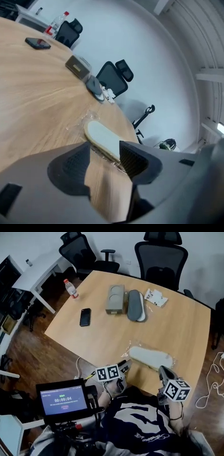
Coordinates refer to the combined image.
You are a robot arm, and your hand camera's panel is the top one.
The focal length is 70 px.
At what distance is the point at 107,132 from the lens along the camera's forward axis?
24.0 cm

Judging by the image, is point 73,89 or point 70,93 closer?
point 70,93

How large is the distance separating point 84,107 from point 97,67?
1429mm

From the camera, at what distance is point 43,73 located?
12.7 cm

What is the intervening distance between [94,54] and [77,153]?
1689 mm

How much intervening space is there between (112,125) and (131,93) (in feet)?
4.374

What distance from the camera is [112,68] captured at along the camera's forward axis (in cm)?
89.0

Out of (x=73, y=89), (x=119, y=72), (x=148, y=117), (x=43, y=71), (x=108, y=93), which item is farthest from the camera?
(x=148, y=117)

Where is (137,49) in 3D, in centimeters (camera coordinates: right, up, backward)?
(54.7, 125.1, -114.4)

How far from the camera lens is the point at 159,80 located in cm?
137.5

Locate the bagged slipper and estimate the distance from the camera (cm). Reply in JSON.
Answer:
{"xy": [101, 136], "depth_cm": 19.6}

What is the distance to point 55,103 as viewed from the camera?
130 millimetres

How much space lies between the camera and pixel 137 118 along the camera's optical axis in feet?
5.730

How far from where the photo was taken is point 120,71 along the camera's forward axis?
95.7 centimetres

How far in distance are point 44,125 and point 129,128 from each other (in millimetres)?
616

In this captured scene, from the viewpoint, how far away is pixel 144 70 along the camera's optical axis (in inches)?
51.85

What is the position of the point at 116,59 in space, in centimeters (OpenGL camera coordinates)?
(10.8, 105.9, -124.1)

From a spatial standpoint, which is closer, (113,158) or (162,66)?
(113,158)
